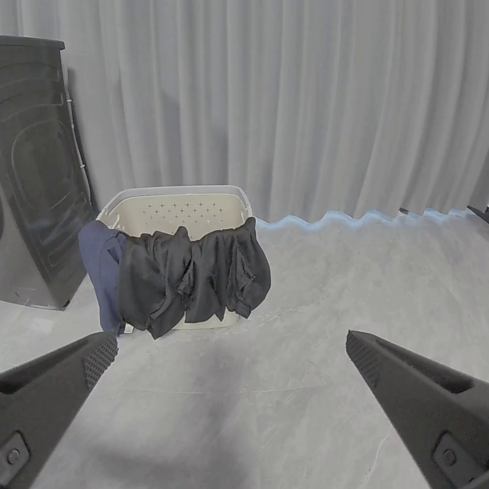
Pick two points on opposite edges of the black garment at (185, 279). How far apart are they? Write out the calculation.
Real size ≈ 33.6 cm
Endpoints: (118, 292), (268, 264)
Size in pixels = √((268 − 118)² + (292 − 264)²) = 153 px
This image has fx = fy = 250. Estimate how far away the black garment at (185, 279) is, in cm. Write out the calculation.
Depth = focal length × real size / size in pixels = 250 × 33.6 / 153 = 54.9 cm
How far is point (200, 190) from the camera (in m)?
0.75
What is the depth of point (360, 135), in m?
1.00
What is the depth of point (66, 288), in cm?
75.6
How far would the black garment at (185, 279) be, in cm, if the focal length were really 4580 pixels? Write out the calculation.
Depth = focal length × real size / size in pixels = 4580 × 33.6 / 153 = 1005.8 cm
